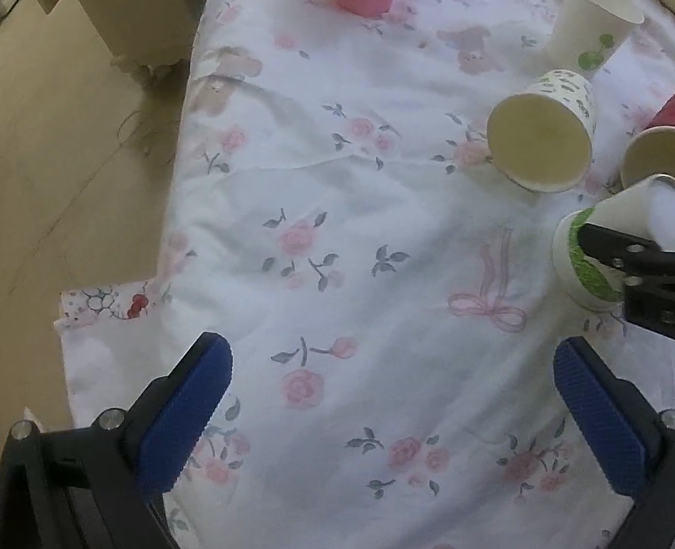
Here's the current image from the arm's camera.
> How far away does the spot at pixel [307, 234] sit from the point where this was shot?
approximately 22 centimetres
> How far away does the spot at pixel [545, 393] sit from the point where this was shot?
approximately 19 centimetres
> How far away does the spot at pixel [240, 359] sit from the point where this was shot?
approximately 19 centimetres
